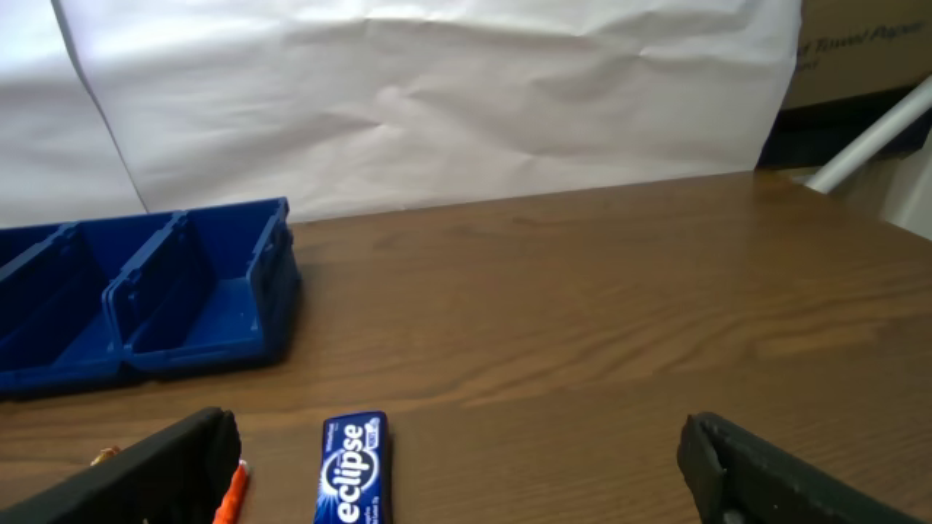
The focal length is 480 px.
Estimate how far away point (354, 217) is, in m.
0.613
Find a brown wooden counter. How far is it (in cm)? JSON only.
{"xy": [612, 335], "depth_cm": 38.0}
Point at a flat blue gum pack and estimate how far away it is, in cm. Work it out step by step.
Position in the image: (350, 473)
Edge pixels: (322, 467), (386, 467)
Apparent size = 386 - 322 = 64 px
Actual size ≈ 3.5 cm
Depth = focal length · actual size / apparent size = 480 · 3.5 / 64 = 26.2 cm
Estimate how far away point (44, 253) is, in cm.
39.4
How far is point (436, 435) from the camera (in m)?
0.305
